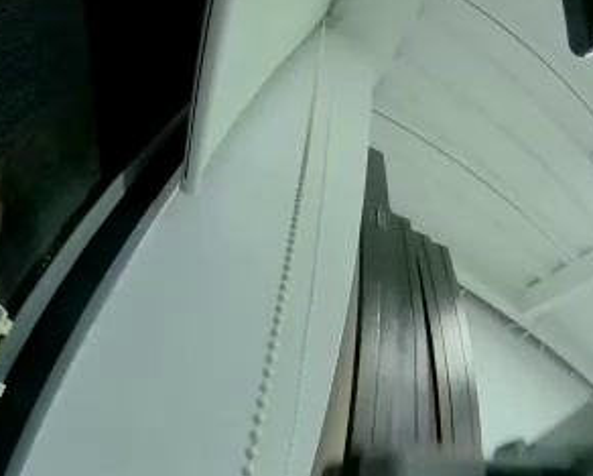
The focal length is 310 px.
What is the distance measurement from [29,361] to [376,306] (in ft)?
1.43

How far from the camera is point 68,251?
0.21 meters

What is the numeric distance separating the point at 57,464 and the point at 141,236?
0.771 feet

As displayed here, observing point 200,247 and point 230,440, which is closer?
point 230,440

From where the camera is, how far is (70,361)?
19.9 centimetres

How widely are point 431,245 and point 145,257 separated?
736 mm

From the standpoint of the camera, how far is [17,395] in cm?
14.7

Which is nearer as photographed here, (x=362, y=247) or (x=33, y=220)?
(x=33, y=220)

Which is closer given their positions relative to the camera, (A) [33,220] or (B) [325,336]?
(A) [33,220]

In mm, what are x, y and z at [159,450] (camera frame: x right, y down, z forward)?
(-108, 166, 188)

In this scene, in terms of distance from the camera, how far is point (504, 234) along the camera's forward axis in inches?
79.65

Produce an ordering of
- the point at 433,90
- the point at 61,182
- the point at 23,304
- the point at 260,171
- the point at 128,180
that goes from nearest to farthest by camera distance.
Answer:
the point at 23,304, the point at 61,182, the point at 128,180, the point at 260,171, the point at 433,90

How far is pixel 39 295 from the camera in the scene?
180 millimetres

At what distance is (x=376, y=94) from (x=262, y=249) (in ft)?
5.18

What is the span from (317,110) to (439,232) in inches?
69.83

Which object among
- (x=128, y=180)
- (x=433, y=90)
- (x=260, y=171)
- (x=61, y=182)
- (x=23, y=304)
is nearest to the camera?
(x=23, y=304)

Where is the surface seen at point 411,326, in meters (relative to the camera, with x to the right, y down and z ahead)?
(0.241, 0.169, 0.615)

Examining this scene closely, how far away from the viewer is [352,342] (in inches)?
15.82

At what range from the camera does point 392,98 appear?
5.446ft

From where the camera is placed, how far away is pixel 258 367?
10.60 inches

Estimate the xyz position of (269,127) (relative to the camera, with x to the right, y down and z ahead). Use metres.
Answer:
(-0.041, -0.187, 0.538)

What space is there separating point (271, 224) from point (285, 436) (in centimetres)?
24.8

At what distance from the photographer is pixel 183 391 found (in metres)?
0.23
